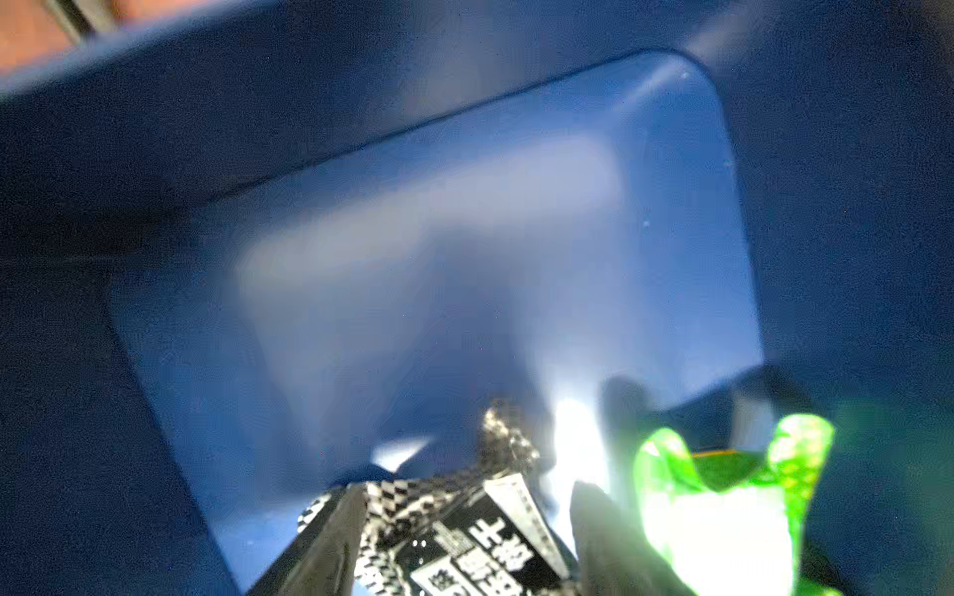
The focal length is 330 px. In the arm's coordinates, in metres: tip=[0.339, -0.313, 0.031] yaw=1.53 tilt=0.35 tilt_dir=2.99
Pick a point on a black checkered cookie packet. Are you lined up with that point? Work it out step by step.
Black checkered cookie packet: pixel (405, 503)
Spot straight below the gripper: (471, 493)
Gap right in the picture ≈ -0.021 m
Gap up in the picture ≈ -0.007 m
Picture right, in the arm's axes = (cos(yaw), sin(yaw)) = (cos(1.53), sin(1.53)) = (0.041, 0.999)
Picture up, in the arm's axes = (-sin(yaw), cos(yaw)) = (-0.999, 0.041)
Move = gap right × picture right + gap up × picture up = -0.021 × (0.041, 0.999) + (-0.007) × (-0.999, 0.041) = (0.006, -0.021) m
Goal = tip + move = (0.339, -0.313) + (0.006, -0.021) = (0.345, -0.334) m
Length of the move = √(0.006² + (-0.021)²) = 0.022 m
Lined up (within 0.02 m)? 0.022 ≥ 0.02, so no
